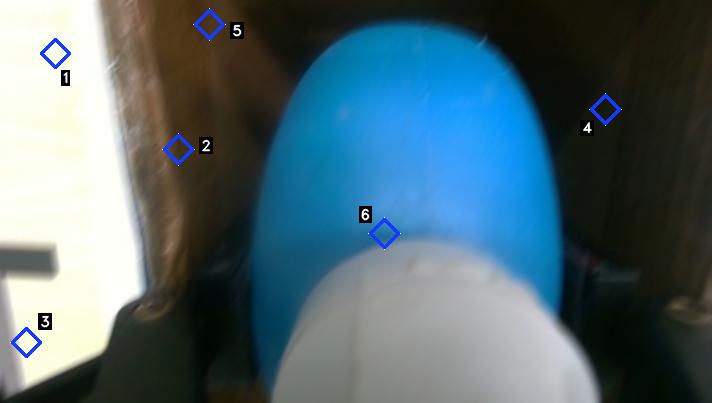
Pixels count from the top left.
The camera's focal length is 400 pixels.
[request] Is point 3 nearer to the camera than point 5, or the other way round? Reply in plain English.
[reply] Point 5 sits closer.
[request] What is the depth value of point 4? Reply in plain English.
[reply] Point 4 sits about 9.7 centimeters away.
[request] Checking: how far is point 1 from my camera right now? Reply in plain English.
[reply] About 23.8 centimeters.
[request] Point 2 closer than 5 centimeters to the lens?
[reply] no
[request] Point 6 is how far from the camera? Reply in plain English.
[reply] Estimated at 6.3 centimeters.
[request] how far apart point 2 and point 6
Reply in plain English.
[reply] It's about 4.1 centimeters.
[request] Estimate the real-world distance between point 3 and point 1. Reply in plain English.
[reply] approx 20.5 centimeters
